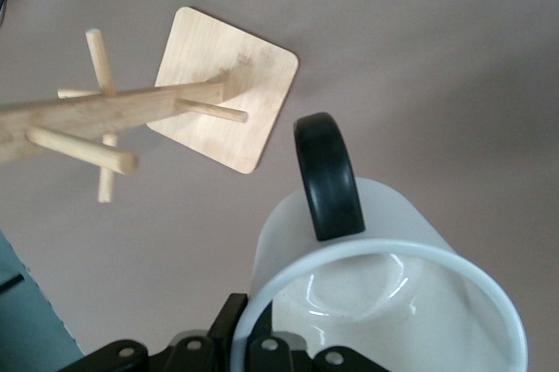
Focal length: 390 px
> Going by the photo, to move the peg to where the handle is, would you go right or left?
Right
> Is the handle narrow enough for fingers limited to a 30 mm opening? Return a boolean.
True
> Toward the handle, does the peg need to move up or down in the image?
Down
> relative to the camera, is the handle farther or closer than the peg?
Closer
